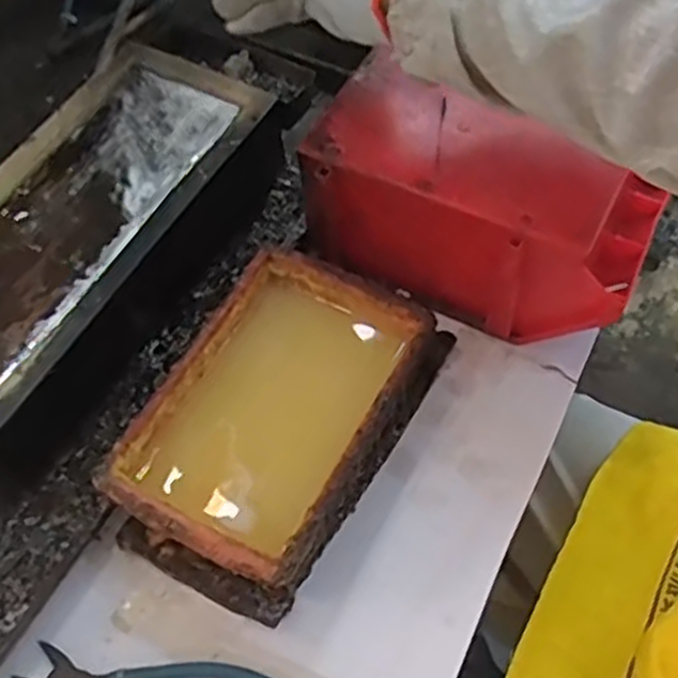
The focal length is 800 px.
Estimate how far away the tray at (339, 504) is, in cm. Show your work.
Endpoints: (366, 279), (180, 582)
True span ≈ 22.9 cm
Span in the image = √((366 − 180)² + (582 − 279)²) = 356 px
Depth = focal length × true span / span in the image = 800 × 22.9 / 356 = 51.5 cm
